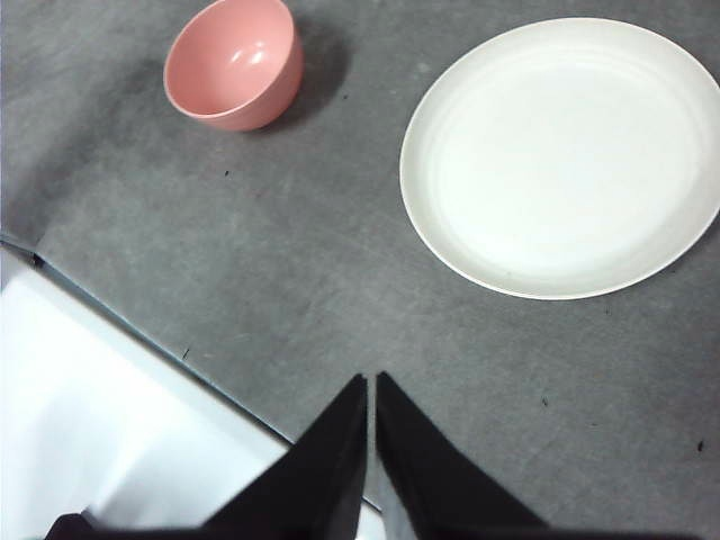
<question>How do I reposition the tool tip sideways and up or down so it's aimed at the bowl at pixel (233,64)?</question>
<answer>Adjust 130mm to the left and 78mm up.</answer>
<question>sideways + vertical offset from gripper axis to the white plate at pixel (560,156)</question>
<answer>Move 132mm to the right and 17mm up to align with the white plate.</answer>
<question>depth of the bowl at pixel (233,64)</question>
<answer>I'd estimate 489mm.</answer>
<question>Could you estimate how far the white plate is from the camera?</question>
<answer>The depth is 352mm.</answer>
